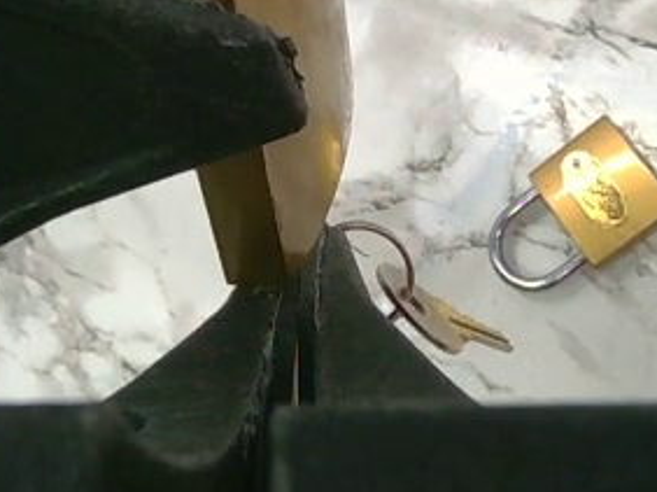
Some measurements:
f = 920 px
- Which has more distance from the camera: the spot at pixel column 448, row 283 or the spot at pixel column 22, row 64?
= spot at pixel column 448, row 283
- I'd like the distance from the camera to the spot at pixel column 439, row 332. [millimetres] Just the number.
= 306
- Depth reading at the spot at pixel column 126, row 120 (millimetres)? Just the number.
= 88
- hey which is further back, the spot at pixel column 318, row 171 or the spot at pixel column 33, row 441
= spot at pixel column 318, row 171
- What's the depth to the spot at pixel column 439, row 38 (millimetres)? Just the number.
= 325
